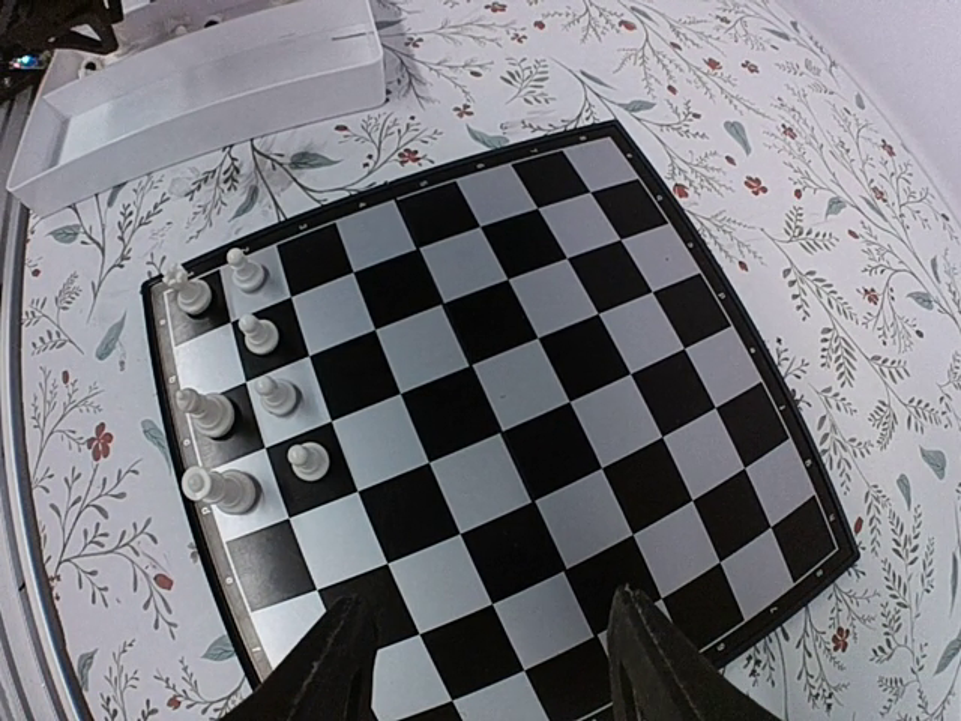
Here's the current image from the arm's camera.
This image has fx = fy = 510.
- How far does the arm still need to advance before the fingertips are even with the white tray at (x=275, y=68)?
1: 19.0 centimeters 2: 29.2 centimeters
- 2
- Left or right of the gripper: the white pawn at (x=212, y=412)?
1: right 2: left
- 2
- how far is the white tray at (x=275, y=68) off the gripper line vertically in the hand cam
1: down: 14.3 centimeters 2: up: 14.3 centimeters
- 2
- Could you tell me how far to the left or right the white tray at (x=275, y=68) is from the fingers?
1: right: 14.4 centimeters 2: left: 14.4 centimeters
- 2
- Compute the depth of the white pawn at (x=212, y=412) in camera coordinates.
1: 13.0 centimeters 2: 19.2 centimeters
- 2
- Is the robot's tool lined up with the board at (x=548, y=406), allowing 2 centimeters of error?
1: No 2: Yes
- 1
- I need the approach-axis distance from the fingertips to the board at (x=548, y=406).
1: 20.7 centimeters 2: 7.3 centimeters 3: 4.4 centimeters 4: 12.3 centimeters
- 4
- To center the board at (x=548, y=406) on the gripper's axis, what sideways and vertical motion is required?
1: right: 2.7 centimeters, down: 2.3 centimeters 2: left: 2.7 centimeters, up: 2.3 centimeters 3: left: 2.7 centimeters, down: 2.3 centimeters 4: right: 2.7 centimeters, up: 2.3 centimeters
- 1
